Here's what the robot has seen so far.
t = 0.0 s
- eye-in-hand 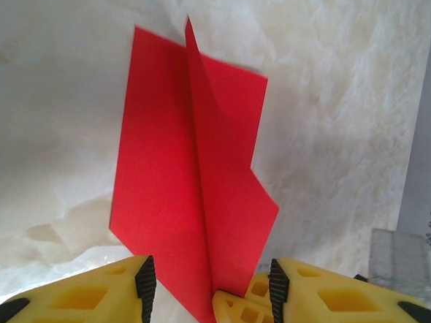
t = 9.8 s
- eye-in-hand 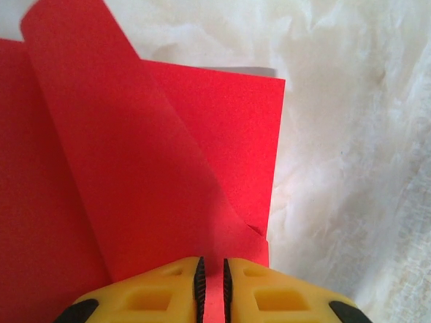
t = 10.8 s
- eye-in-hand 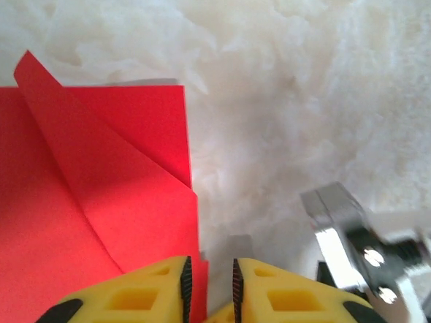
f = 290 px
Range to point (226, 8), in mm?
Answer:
174 millimeters
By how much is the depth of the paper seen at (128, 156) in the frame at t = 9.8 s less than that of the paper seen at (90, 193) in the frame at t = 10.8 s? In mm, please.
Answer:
59 millimeters
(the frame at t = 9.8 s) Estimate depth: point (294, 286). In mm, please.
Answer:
70 millimeters
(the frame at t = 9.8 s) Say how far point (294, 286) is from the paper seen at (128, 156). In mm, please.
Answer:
52 millimeters
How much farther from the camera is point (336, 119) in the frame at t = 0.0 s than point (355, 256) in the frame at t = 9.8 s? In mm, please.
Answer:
113 millimeters
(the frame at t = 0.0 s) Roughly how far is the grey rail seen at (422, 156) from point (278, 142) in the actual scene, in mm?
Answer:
519 millimeters
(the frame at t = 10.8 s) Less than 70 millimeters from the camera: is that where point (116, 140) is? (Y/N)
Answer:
N
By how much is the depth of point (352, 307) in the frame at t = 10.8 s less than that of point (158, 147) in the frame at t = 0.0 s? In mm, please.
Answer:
92 millimeters
